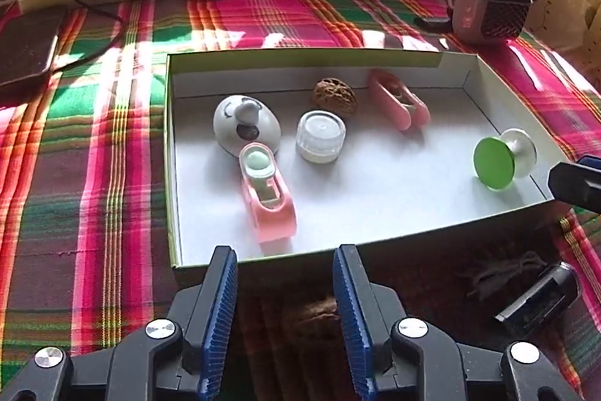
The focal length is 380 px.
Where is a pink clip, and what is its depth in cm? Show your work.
Pixel: (397, 99)
Opposite edges: (368, 74), (422, 127)
Size in pixels = √((422 − 368)² + (127 − 74)²) = 76 px
True size ≈ 5.3 cm
Depth = focal length × true size ÷ size in pixels = 380 × 5.3 ÷ 76 = 26.5 cm
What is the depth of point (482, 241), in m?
0.174
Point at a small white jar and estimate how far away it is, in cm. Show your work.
Pixel: (321, 136)
Opposite edges: (314, 164), (326, 111)
Size in pixels = √((326 − 314)² + (164 − 111)²) = 54 px
True size ≈ 3.2 cm
Depth = focal length × true size ÷ size in pixels = 380 × 3.2 ÷ 54 = 22.5 cm
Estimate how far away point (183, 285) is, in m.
0.132
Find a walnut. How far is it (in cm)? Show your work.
Pixel: (334, 94)
Opposite edges: (314, 88), (357, 103)
Size in pixels = √((357 − 314)² + (103 − 88)²) = 46 px
True size ≈ 2.9 cm
Depth = focal length × true size ÷ size in pixels = 380 × 2.9 ÷ 46 = 24.0 cm
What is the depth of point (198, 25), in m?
0.319
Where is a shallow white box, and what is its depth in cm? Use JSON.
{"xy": [498, 87], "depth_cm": 25.4}
